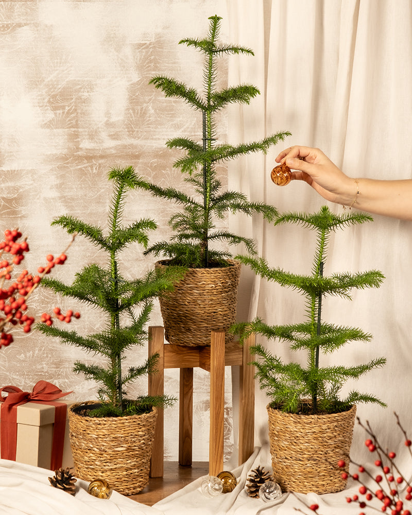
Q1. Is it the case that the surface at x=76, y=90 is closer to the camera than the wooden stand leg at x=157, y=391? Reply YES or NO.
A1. NO

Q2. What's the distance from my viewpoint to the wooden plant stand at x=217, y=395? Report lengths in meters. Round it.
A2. 1.92 meters

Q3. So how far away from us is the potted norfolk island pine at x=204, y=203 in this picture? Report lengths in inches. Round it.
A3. 79 inches

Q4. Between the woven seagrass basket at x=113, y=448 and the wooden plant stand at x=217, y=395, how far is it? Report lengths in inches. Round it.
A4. 10 inches

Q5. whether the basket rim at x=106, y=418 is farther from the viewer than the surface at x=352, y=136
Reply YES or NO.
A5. NO

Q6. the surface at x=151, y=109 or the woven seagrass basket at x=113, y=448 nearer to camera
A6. the woven seagrass basket at x=113, y=448

